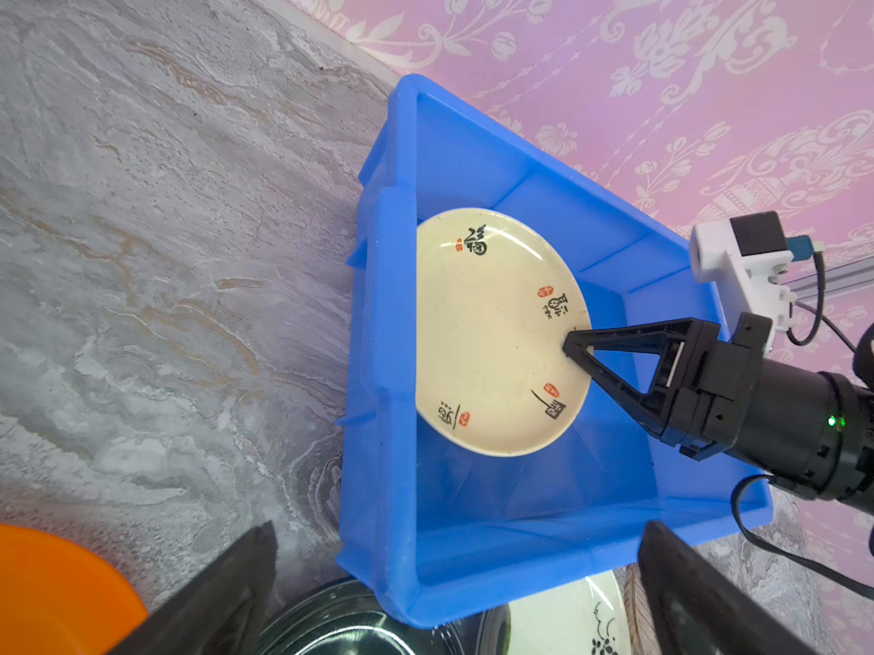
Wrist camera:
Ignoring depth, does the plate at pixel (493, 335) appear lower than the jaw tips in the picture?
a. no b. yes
a
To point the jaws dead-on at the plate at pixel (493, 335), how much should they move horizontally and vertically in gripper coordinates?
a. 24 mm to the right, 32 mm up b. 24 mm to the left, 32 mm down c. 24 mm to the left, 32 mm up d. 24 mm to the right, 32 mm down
d
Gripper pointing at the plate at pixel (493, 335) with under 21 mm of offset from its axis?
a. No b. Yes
a
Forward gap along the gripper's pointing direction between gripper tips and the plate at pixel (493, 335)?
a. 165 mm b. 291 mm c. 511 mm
a
